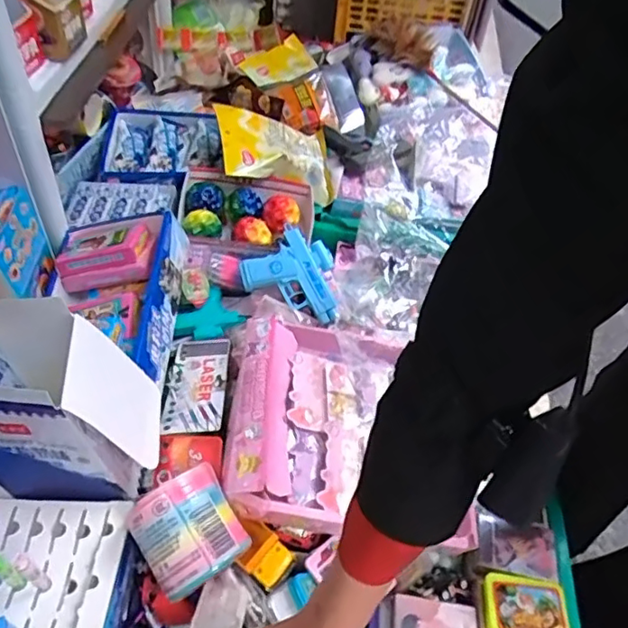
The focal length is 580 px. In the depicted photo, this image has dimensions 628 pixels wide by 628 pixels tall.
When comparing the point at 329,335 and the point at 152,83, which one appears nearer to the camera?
the point at 329,335

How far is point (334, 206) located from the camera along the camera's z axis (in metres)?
0.987

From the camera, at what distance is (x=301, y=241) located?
85.2cm

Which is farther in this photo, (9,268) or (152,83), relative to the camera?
(152,83)

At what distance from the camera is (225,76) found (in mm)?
1077

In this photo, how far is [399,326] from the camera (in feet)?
2.886

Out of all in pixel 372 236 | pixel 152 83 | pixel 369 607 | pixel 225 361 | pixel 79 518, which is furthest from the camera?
pixel 152 83

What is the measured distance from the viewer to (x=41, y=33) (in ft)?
2.243

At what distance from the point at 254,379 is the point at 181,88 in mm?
681

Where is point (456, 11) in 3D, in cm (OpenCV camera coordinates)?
(31.7, -67.6, 128.3)

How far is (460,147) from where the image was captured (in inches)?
42.32

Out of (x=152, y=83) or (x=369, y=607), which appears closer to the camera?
(x=369, y=607)

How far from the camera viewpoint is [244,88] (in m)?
1.039

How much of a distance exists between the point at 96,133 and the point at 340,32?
0.665m

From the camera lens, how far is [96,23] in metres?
0.823

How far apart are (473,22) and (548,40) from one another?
1134 millimetres

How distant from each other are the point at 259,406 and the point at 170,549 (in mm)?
177

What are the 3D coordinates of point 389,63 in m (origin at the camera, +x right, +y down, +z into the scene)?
(0.155, -0.516, 1.184)

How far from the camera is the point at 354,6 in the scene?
129.2 cm

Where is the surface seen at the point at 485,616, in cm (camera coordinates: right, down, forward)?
(18.0, 31.6, 60.8)

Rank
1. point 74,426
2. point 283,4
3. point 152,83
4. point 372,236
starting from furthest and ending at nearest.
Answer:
point 283,4 > point 152,83 > point 372,236 > point 74,426

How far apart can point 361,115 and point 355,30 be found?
13.99 inches
